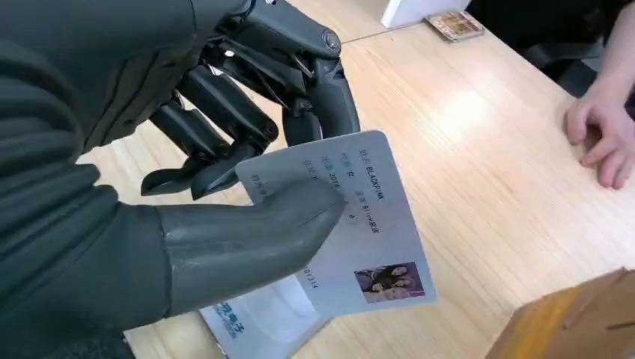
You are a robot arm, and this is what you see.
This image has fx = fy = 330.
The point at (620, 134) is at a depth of 368 mm.
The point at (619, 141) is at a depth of 367 mm.
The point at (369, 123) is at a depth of 297 mm.
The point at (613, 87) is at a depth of 399 mm.
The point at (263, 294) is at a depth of 176 mm.
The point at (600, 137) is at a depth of 411 mm.
